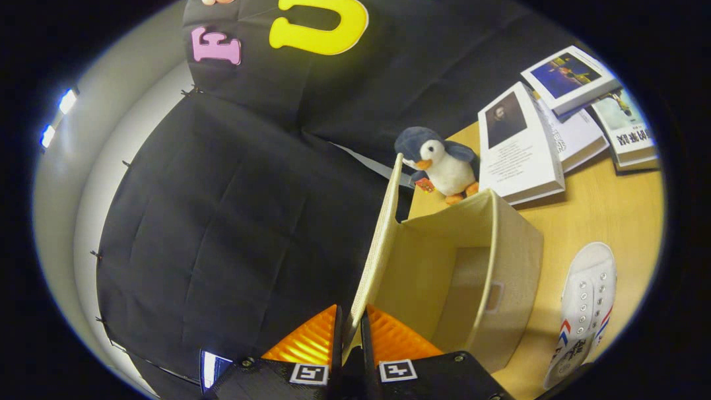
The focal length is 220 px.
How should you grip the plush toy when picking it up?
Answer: Close your fingers gently around its soft body and lift it without squeezing hard.
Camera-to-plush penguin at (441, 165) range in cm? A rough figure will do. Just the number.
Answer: 42
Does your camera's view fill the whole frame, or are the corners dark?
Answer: The corners are dark, because the wide-angle view appears as a rounded image with black around it.
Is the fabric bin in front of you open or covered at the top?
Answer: The bin is open at the top, so you can see into it.
